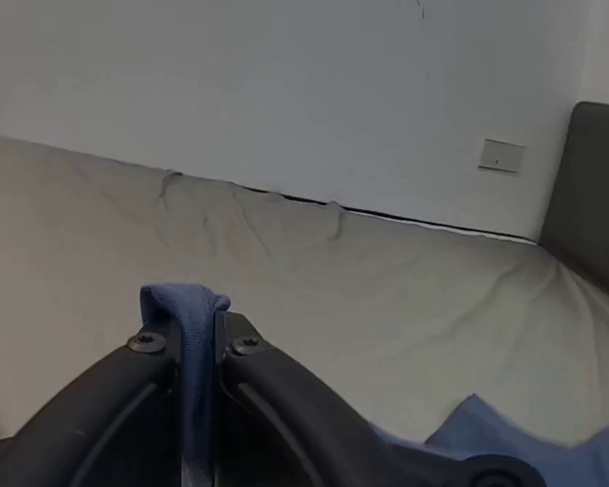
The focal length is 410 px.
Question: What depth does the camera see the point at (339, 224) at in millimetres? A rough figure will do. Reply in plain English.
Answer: 1141 mm from the camera.

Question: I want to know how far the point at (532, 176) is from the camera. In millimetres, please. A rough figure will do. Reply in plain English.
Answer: Its depth is about 1330 mm.

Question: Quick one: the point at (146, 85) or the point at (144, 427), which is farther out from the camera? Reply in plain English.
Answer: The point at (146, 85).

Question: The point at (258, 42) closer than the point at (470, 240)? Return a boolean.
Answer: True

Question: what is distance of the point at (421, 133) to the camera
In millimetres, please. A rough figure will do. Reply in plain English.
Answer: Roughly 1237 mm from the viewpoint.

